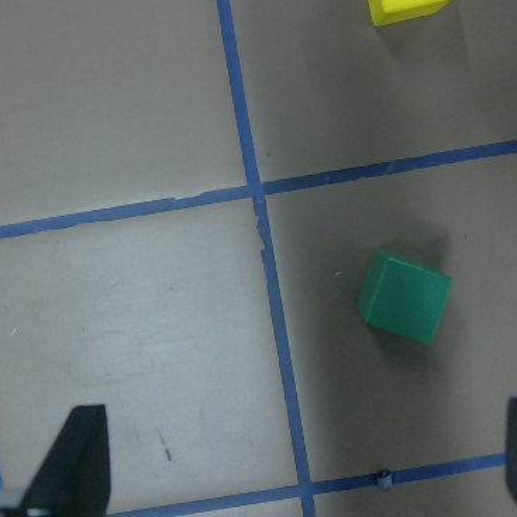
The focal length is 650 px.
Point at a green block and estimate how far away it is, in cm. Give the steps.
Location: (403, 299)
Edge pixels: (392, 331), (414, 264)
Apparent size = √((414 − 392)² + (331 − 264)²) = 71 px
Physical size ≈ 4.9 cm
Distance from the camera = focal length × physical size / apparent size = 650 × 4.9 / 71 = 44.9 cm
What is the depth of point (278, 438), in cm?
51.0
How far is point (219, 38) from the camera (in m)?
0.50
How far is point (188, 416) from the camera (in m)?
0.51
